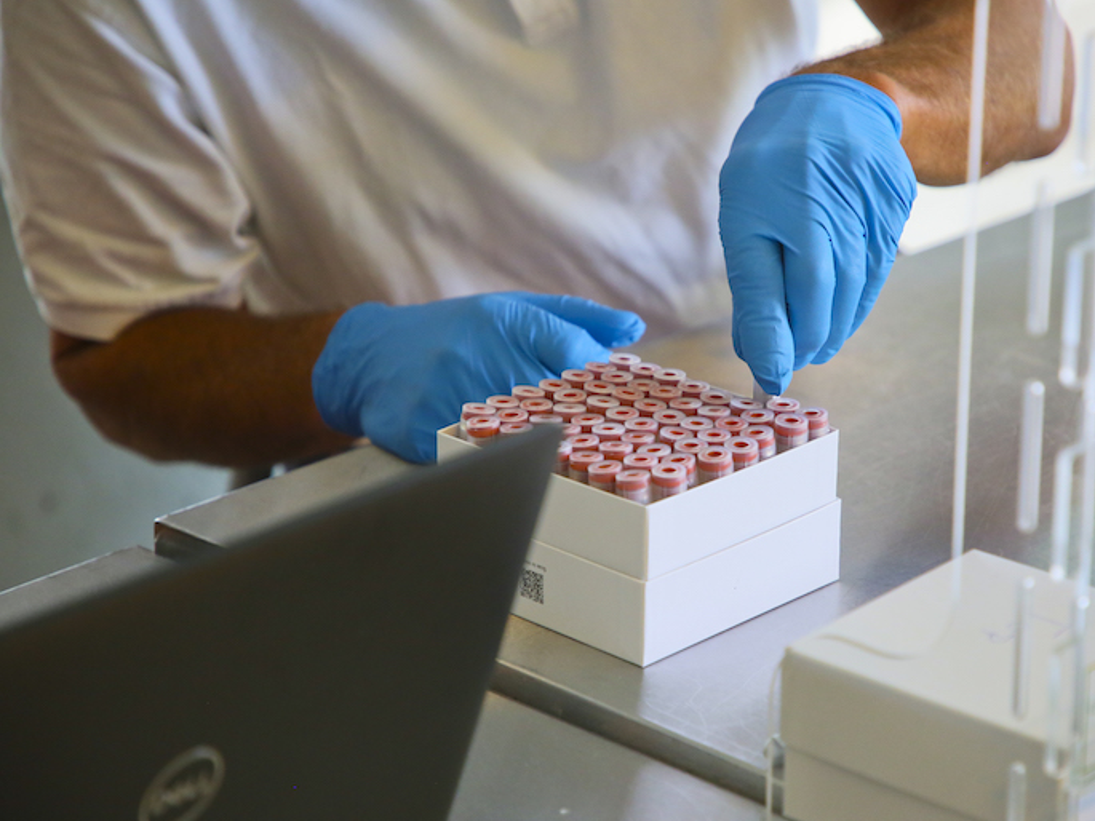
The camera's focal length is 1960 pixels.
Q: wondering how long the white storage box at (x=678, y=553) is
A: ~13.0 cm
Q: Which of the box lid at (x=963, y=686) or the blue nitrile glove at (x=453, y=360) is the shorter distance from the camera?
A: the box lid
